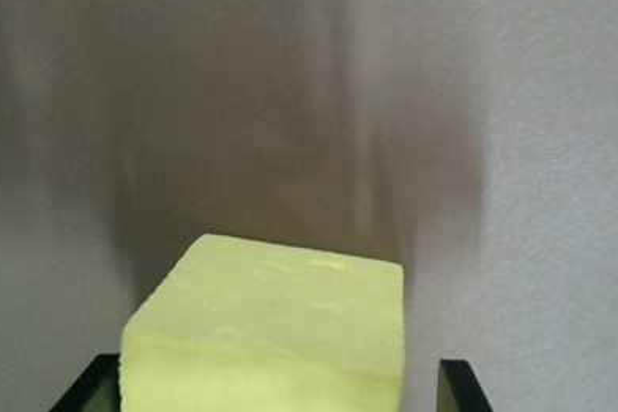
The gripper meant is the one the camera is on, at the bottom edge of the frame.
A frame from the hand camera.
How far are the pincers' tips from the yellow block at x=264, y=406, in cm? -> 4.0 centimetres
